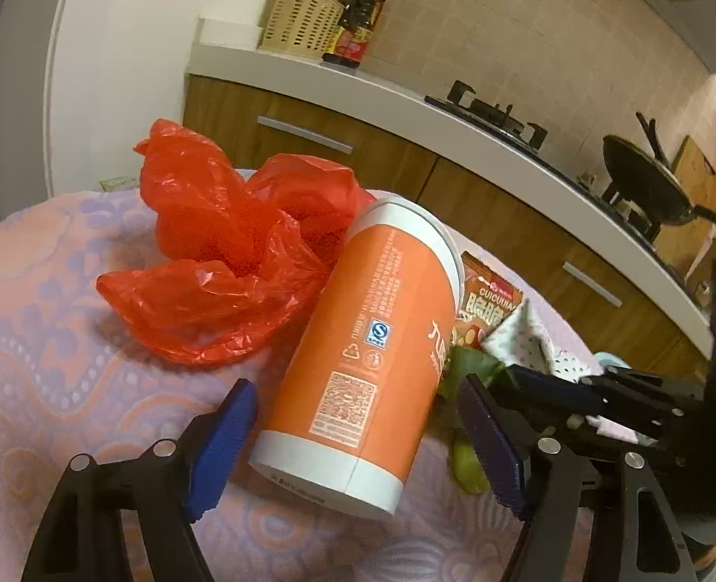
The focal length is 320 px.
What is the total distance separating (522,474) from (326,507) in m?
0.082

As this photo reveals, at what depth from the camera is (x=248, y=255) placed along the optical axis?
129 millimetres

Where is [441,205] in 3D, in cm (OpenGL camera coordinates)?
(11.3, 11.6, -41.8)

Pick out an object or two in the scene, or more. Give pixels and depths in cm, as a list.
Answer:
- orange canister (360, 351): 9.9 cm

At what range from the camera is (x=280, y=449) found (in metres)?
0.083

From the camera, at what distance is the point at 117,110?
279 millimetres

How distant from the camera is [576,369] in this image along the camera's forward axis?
7.17 inches

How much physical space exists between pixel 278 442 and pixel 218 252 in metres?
0.084

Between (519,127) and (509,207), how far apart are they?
12.41 inches

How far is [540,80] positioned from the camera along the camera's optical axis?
0.675 meters

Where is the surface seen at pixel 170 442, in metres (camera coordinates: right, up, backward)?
(-0.052, -0.042, -0.072)

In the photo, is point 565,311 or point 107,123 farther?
point 565,311

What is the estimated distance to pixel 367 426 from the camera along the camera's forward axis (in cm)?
8.7

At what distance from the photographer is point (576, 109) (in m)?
0.681

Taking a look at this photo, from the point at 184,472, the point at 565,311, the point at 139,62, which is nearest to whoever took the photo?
the point at 184,472

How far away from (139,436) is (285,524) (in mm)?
68

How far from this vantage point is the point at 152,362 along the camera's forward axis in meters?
0.126

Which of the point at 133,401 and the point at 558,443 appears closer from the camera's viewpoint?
the point at 558,443
